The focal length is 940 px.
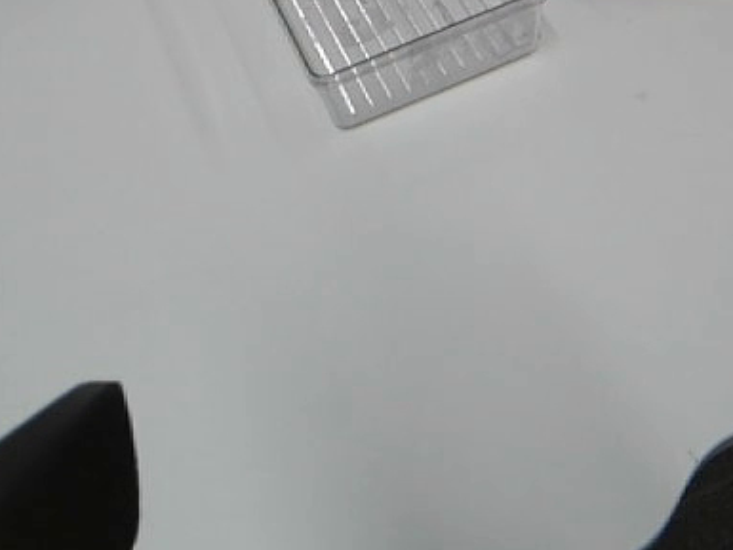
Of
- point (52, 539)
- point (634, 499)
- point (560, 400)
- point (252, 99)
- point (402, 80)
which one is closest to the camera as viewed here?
point (52, 539)

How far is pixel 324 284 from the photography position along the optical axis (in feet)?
1.50

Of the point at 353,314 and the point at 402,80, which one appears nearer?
the point at 353,314

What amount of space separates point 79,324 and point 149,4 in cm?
21.2

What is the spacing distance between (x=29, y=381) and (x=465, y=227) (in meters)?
0.21

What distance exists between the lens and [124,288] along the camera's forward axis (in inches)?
18.60

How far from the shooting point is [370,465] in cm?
40.9

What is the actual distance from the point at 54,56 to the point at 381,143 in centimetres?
21.0

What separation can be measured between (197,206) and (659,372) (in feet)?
0.80

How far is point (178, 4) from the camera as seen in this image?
22.26 inches

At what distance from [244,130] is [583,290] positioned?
7.99 inches

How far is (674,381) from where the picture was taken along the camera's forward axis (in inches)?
15.90

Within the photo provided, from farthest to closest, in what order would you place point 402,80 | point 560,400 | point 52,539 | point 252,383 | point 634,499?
point 402,80 → point 252,383 → point 560,400 → point 634,499 → point 52,539

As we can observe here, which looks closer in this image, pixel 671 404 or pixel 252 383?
pixel 671 404

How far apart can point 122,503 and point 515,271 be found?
0.34 metres

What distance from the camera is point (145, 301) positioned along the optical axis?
467mm

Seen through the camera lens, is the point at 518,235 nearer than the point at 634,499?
No

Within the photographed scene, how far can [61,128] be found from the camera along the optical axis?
0.53 metres

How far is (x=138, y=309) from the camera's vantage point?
1.528 ft

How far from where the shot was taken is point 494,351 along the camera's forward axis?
425mm

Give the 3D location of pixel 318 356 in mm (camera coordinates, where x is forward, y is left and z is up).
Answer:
(438, 21, -37)

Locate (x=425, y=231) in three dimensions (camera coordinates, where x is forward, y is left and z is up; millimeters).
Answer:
(462, -29, 21)

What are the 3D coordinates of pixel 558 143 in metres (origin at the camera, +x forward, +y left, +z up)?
(0.474, -0.099, 0.067)
